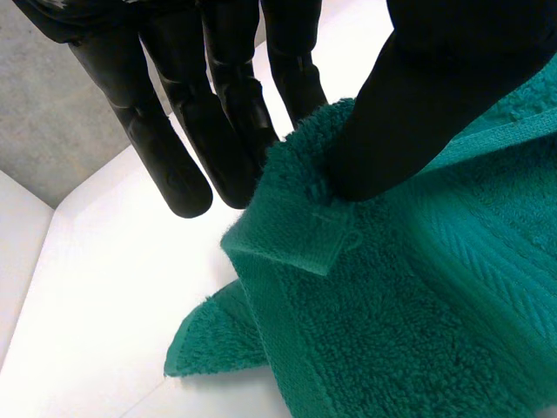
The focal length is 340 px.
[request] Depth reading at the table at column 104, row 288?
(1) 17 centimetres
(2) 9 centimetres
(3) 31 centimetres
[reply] 3
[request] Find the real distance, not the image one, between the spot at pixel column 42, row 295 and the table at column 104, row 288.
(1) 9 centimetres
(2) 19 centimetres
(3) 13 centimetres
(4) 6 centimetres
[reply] 3
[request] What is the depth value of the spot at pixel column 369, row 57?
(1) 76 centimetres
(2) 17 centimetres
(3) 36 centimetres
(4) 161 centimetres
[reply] 3
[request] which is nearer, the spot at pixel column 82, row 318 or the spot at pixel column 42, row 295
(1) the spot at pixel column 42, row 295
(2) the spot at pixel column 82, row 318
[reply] 2
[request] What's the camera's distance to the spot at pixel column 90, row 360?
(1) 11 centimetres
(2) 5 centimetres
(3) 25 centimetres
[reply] 3
